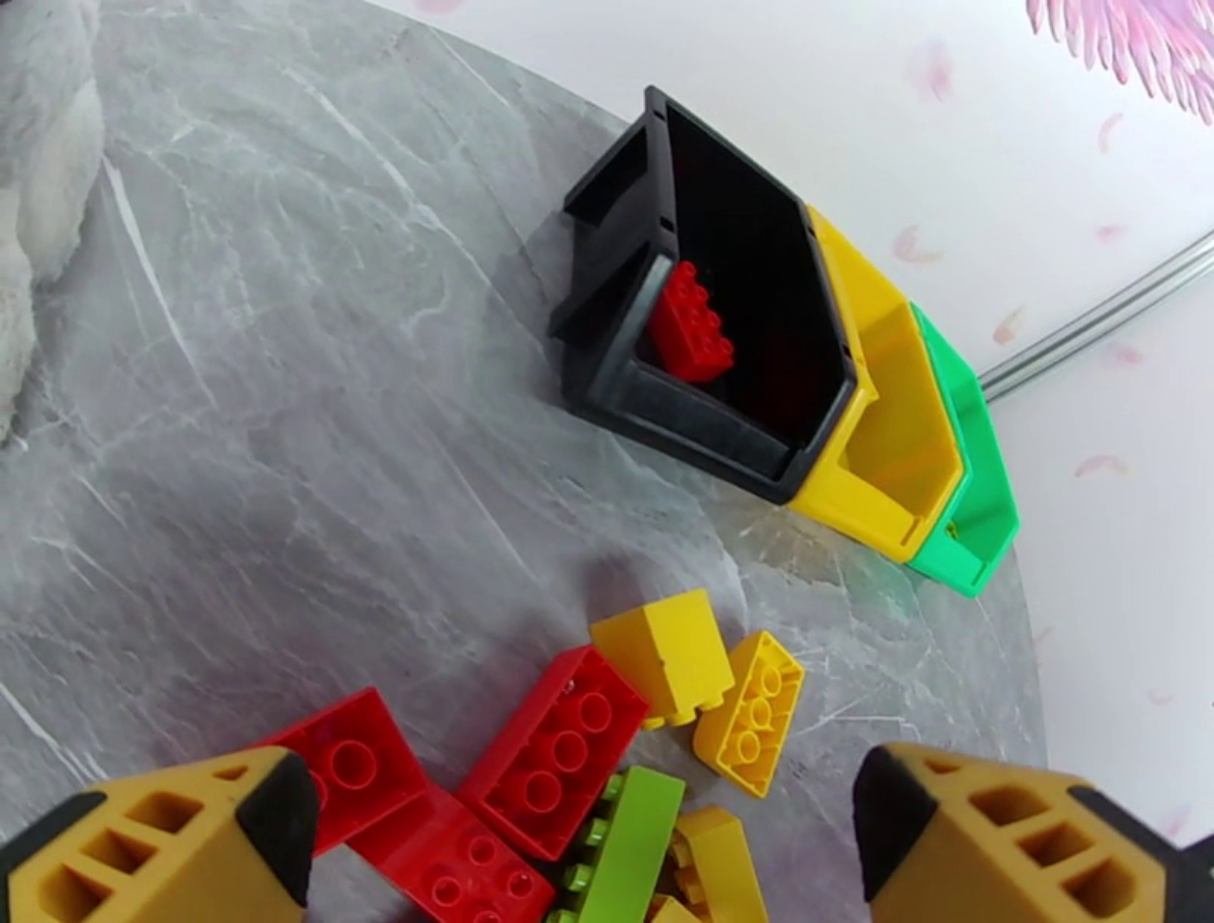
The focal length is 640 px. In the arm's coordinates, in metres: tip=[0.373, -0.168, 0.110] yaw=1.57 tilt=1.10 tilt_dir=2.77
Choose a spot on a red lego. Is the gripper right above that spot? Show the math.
Red lego: pixel (689, 319)
Going straight down, the gripper lands at: (418, 785)
Offset right in the image ≈ 0.111 m
Offset up in the image ≈ 0.211 m
Image right, in the arm's axes = (cos(yaw), sin(yaw)) = (cos(1.57), sin(1.57)) = (0.001, 1.000)
Image up, in the arm's axes = (-sin(yaw), cos(yaw)) = (-1.000, 0.001)
Move = offset right · image right + offset up · image up = 0.111 · (0.001, 1.000) + 0.211 · (-1.000, 0.001) = (-0.211, 0.111) m
Target = tip + move = (0.373, -0.168) + (-0.211, 0.111) = (0.162, -0.057) m
Length of the move = √((-0.211)² + 0.111²) = 0.238 m
Lined up (within 0.02 m)? 0.238 ≥ 0.02, so no
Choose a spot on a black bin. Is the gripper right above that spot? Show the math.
Black bin: pixel (666, 410)
Going straight down, the gripper lands at: (418, 785)
Offset right in the image ≈ 0.080 m
Offset up in the image ≈ 0.138 m
Image right, in the arm's axes = (cos(yaw), sin(yaw)) = (cos(1.57), sin(1.57)) = (0.001, 1.000)
Image up, in the arm's axes = (-sin(yaw), cos(yaw)) = (-1.000, 0.001)
Move = offset right · image right + offset up · image up = 0.080 · (0.001, 1.000) + 0.138 · (-1.000, 0.001) = (-0.138, 0.080) m
Target = tip + move = (0.373, -0.168) + (-0.138, 0.080) = (0.235, -0.088) m
Length of the move = √((-0.138)² + 0.080²) = 0.160 m
Lined up (within 0.02 m)? 0.160 ≥ 0.02, so no
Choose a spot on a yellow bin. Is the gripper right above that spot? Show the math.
Yellow bin: pixel (894, 454)
Going straight down, the gripper lands at: (418, 785)
Offset right in the image ≈ 0.277 m
Offset up in the image ≈ 0.187 m
Image right, in the arm's axes = (cos(yaw), sin(yaw)) = (cos(1.57), sin(1.57)) = (0.001, 1.000)
Image up, in the arm's axes = (-sin(yaw), cos(yaw)) = (-1.000, 0.001)
Move = offset right · image right + offset up · image up = 0.277 · (0.001, 1.000) + 0.187 · (-1.000, 0.001) = (-0.187, 0.277) m
Target = tip + move = (0.373, -0.168) + (-0.187, 0.277) = (0.186, 0.109) m
Length of the move = √((-0.187)² + 0.277²) = 0.334 m
Lined up (within 0.02 m)? 0.334 ≥ 0.02, so no
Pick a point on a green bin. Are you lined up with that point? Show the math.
Green bin: pixel (970, 516)
Going straight down, the gripper lands at: (418, 785)
Offset right in the image ≈ 0.396 m
Offset up in the image ≈ 0.174 m
Image right, in the arm's axes = (cos(yaw), sin(yaw)) = (cos(1.57), sin(1.57)) = (0.001, 1.000)
Image up, in the arm's axes = (-sin(yaw), cos(yaw)) = (-1.000, 0.001)
Move = offset right · image right + offset up · image up = 0.396 · (0.001, 1.000) + 0.174 · (-1.000, 0.001) = (-0.174, 0.396) m
Target = tip + move = (0.373, -0.168) + (-0.174, 0.396) = (0.199, 0.228) m
Length of the move = √((-0.174)² + 0.396²) = 0.433 m
Lined up (within 0.02 m)? 0.433 ≥ 0.02, so no
